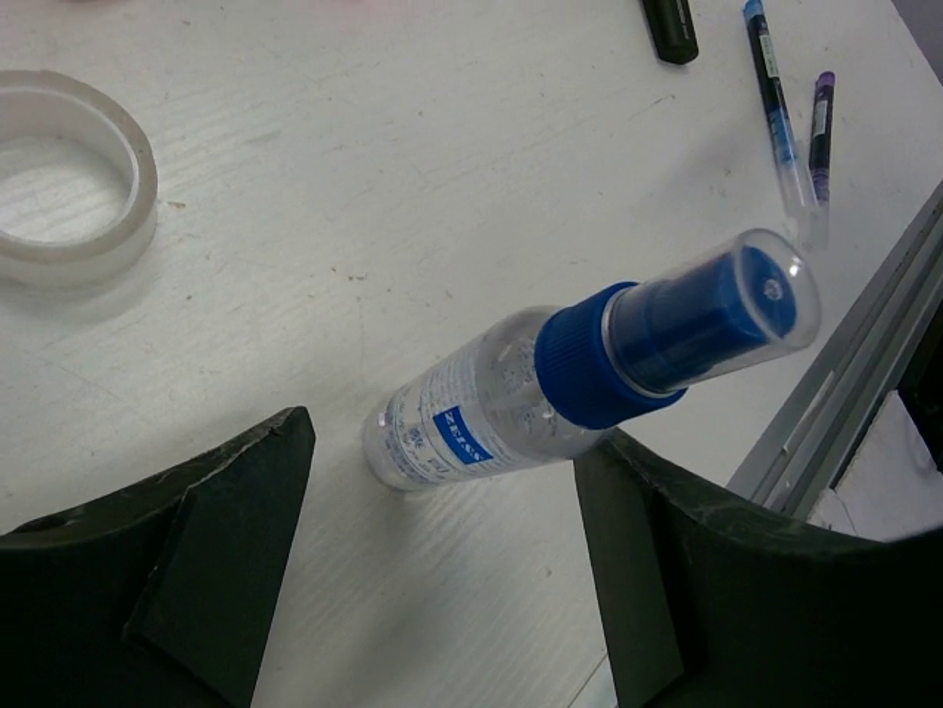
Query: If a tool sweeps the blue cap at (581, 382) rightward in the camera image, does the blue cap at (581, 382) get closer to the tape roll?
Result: No.
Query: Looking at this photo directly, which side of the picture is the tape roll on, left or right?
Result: Left.
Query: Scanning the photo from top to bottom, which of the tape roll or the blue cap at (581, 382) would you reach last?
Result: The blue cap.
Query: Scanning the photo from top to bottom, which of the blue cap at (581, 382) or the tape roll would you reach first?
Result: The tape roll.
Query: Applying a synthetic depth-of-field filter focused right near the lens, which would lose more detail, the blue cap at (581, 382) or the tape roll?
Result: The tape roll.
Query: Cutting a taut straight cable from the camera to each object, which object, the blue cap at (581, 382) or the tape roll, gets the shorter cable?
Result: The blue cap.
